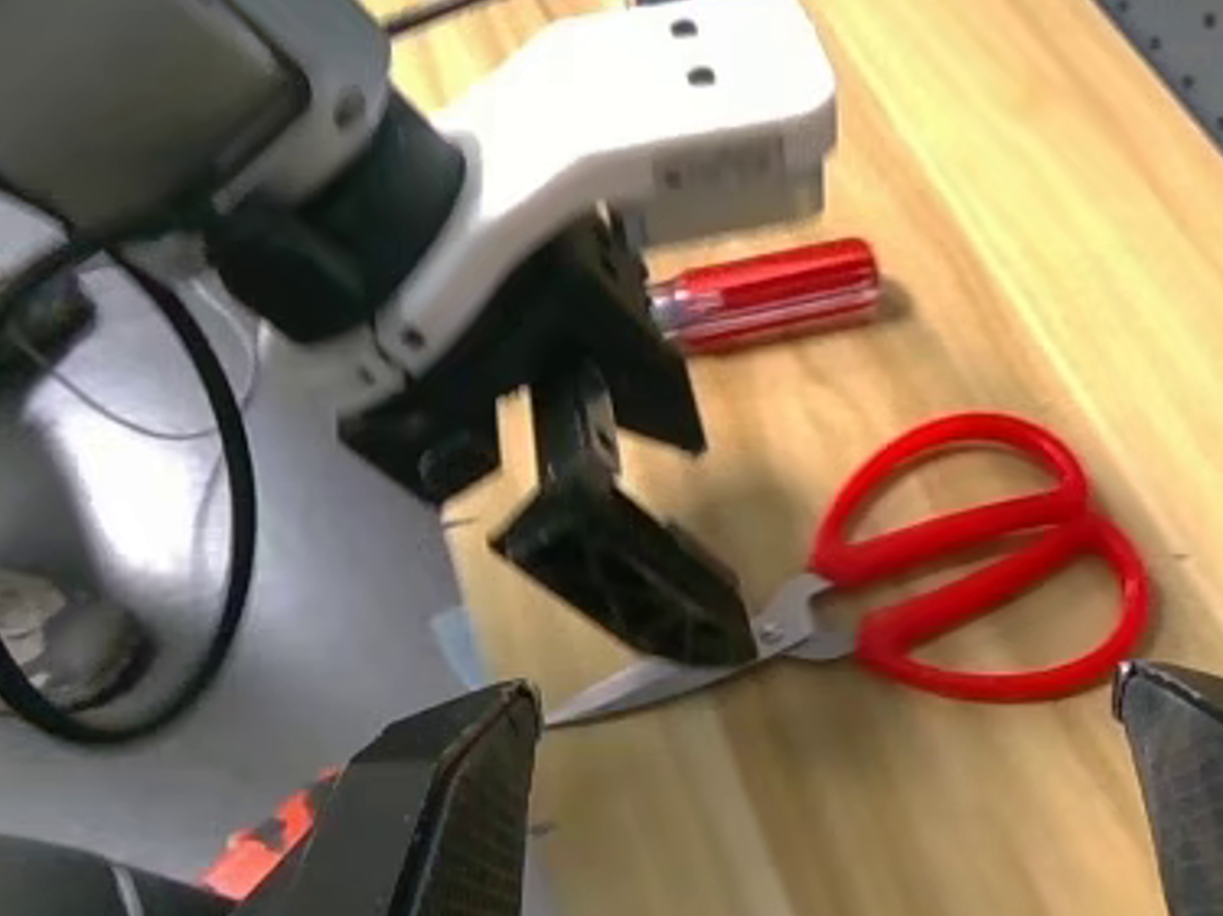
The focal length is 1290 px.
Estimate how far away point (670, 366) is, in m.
0.28
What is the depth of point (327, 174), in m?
0.23
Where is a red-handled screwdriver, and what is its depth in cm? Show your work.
Pixel: (764, 298)
Opposite edges: (760, 256), (778, 339)
Size in the image = sqrt((778 - 760)^2 + (339 - 256)^2) = 85 px
Actual size: about 2.5 cm
Distance = focal length * actual size / size in the image = 1290 * 2.5 / 85 = 37.9 cm
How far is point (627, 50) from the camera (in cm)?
24.0
